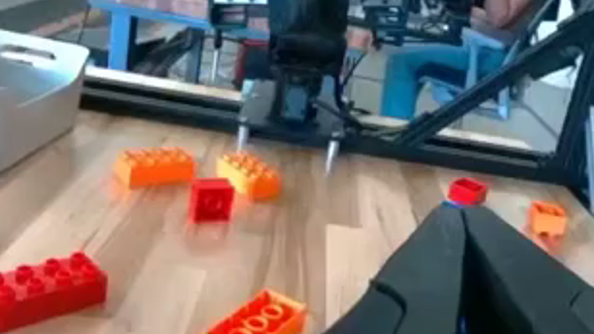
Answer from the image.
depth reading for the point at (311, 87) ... 75.8 cm.
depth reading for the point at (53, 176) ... 59.6 cm.
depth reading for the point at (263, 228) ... 55.9 cm.
